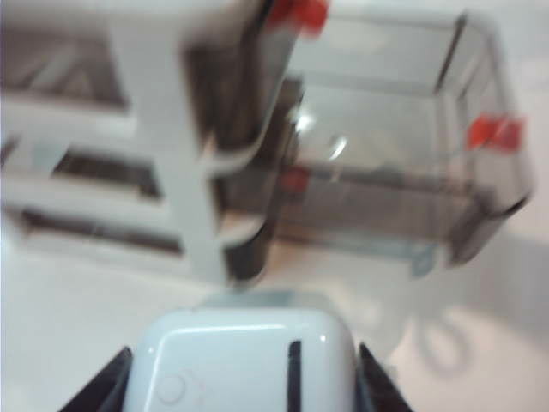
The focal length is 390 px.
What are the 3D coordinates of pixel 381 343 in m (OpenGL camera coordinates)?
(0.053, -0.073, -0.208)

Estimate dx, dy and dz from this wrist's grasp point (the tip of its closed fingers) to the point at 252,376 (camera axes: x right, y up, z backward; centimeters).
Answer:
(0.3, 0.1, 1.0)

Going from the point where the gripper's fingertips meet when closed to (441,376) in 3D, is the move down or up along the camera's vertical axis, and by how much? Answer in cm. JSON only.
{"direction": "down", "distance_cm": 4.8}

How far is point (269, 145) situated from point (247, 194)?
0.032 meters

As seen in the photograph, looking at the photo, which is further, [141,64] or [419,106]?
[419,106]

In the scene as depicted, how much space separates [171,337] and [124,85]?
74 millimetres

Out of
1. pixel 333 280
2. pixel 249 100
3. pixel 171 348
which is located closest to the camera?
pixel 171 348

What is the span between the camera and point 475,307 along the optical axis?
21.9cm

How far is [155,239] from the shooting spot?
0.217 m

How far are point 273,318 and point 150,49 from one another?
0.252 ft

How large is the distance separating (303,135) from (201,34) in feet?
0.662

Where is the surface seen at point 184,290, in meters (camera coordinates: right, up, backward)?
(-0.056, -0.048, -0.226)

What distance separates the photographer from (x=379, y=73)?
34.8cm

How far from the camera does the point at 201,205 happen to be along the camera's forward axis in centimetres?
16.0

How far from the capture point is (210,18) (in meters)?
0.102

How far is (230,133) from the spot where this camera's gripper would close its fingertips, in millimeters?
75

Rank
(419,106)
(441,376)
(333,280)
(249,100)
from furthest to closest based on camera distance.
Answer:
1. (419,106)
2. (333,280)
3. (441,376)
4. (249,100)

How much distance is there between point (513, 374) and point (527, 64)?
0.935 ft

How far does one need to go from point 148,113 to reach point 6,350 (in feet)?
0.560

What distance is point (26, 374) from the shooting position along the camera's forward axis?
0.654 ft

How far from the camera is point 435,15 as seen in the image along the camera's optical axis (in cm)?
40.6

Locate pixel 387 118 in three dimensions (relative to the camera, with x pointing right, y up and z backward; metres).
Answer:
(0.084, 0.071, -0.312)

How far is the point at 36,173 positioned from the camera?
0.189 metres

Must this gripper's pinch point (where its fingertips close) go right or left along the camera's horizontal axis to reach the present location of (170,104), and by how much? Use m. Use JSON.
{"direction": "left", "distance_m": 0.024}

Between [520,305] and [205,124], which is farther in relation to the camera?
[520,305]

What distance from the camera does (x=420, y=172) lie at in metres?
0.279

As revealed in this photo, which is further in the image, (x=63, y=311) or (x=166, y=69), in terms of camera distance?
(x=63, y=311)
